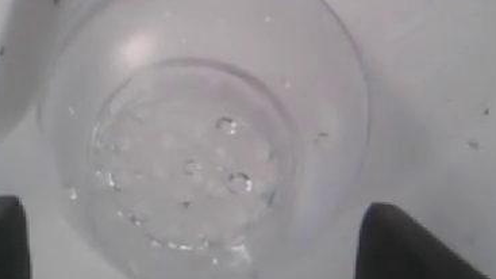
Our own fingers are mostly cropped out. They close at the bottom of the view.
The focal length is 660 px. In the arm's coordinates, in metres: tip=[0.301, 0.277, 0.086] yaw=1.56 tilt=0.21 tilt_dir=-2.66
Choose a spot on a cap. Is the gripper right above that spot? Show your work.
Cap: at (207, 121)
Where the gripper would land: (211, 173)
Error right in the image: about -0.001 m
Error up in the image: about 0.014 m
Image right, in the arm's axes = (cos(yaw), sin(yaw)) = (cos(1.56), sin(1.56)) = (0.011, 1.000)
Image up, in the arm's axes = (-sin(yaw), cos(yaw)) = (-1.000, 0.011)
Move = error right * image right + error up * image up = -0.001 * (0.011, 1.000) + 0.014 * (-1.000, 0.011) = (-0.014, -0.001) m
New position = tip + move = (0.301, 0.277) + (-0.014, -0.001) = (0.287, 0.276) m
Distance to move = sqrt((-0.014)^2 + (-0.001)^2) = 0.014 m
Lined up (within 0.02 m)? 0.014 < 0.02, so yes
